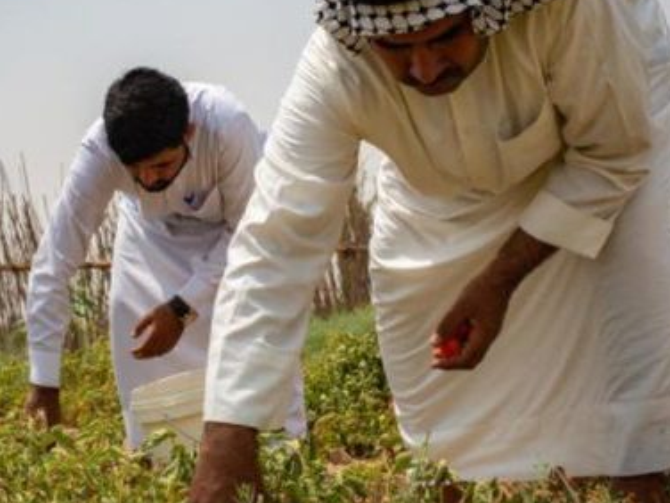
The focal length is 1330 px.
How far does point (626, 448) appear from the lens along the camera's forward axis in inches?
120

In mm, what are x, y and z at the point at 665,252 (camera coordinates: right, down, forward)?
(743, 2, 3029)

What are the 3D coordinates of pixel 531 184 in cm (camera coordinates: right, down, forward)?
(46, -15, 310)

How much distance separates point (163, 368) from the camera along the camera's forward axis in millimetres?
4857

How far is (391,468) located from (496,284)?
44 centimetres

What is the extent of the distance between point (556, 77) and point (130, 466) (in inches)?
46.1

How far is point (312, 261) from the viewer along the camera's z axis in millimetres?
2703

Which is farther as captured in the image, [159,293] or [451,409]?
[159,293]

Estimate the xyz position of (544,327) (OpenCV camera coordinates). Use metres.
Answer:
(0.50, 0.18, 3.20)

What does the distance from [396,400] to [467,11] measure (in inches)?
50.6

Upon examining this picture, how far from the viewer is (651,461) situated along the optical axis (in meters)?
3.03

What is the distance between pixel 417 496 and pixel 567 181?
2.79ft

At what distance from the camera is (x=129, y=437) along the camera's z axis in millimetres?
4643

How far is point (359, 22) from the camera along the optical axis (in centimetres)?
247

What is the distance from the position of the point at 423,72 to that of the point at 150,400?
1.24 meters

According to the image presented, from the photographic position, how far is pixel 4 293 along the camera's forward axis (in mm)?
9532

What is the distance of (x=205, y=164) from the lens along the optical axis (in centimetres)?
453

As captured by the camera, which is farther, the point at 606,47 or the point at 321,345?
the point at 321,345

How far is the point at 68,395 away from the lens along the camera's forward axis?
7068mm

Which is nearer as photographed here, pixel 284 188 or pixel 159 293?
pixel 284 188

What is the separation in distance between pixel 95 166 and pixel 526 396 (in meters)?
1.90

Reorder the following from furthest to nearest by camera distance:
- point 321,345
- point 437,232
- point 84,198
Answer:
point 321,345 > point 84,198 > point 437,232

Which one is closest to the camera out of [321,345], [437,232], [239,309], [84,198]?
[239,309]
